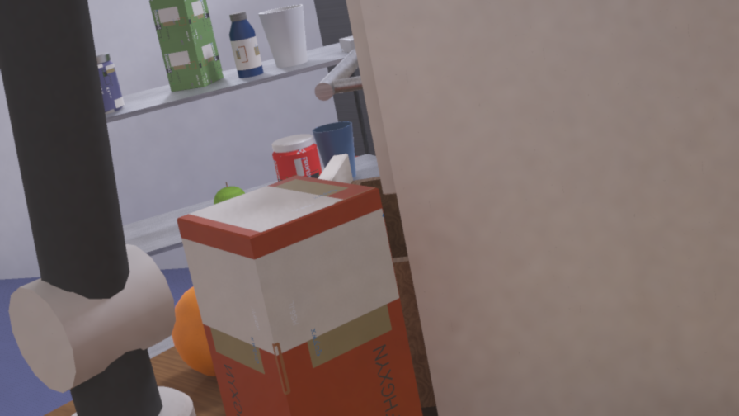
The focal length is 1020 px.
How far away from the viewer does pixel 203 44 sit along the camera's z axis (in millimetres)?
1830

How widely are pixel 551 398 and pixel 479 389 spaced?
0.130 ft

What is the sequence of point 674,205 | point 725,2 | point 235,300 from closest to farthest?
point 235,300
point 725,2
point 674,205

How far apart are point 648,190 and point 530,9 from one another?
11.1 centimetres

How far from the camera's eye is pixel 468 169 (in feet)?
1.74

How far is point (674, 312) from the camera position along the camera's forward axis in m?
0.54

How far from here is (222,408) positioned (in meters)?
0.70

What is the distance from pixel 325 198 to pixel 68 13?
0.592 ft

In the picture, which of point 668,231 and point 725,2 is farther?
point 668,231

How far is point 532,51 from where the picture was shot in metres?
0.51

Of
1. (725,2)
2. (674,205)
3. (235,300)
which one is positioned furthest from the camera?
(674,205)

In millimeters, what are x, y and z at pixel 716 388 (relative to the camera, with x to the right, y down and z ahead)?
(187, 97, 548)

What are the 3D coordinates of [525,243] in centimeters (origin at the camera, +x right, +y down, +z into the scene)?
(8.3, 1.9, 53.8)

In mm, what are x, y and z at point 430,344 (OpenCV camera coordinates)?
(34, 76, 564)

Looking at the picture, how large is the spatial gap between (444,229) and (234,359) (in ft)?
0.46

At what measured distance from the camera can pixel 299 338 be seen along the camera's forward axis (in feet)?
1.43

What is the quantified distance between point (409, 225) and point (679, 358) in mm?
161

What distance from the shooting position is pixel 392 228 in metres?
0.78

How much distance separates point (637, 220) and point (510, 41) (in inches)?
4.49

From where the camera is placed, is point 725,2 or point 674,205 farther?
point 674,205

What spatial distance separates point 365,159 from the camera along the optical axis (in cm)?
210.6

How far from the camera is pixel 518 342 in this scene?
0.56 m
